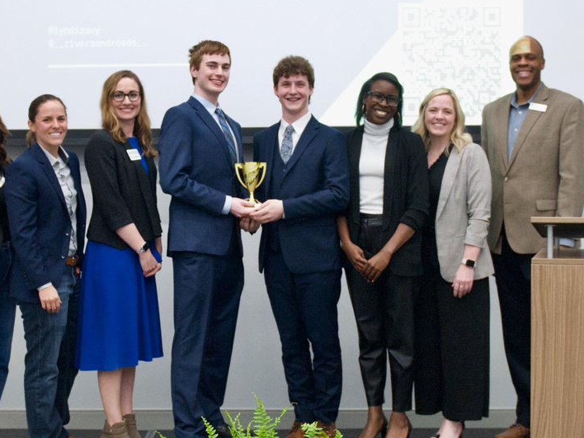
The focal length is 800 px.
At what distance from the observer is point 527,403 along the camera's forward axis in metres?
3.77

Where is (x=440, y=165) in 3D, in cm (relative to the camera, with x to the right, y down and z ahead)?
(64, -24, 357)

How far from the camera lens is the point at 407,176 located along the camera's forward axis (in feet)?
11.4

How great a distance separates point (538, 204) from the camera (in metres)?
3.59

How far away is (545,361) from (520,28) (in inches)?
87.2

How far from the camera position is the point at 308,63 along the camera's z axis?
3.45 meters

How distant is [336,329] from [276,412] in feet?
3.14

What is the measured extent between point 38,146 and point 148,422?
1.74 metres

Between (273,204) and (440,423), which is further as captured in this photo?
(440,423)

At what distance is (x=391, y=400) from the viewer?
4161mm

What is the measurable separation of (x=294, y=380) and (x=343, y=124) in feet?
4.46

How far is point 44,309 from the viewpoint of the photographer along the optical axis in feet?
10.6

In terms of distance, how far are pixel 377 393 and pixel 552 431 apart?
1165mm

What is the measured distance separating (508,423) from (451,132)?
165 cm

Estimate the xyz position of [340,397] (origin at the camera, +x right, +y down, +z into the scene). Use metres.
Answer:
(0.22, 0.81, 3.68)

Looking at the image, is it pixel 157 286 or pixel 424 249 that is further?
pixel 157 286

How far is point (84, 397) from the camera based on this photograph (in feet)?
13.9

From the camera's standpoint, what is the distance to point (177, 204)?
3.38 m

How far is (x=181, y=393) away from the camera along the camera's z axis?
334cm

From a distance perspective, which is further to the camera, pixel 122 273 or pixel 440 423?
pixel 440 423

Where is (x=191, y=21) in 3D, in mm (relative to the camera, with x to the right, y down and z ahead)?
(-520, -1023, 4132)
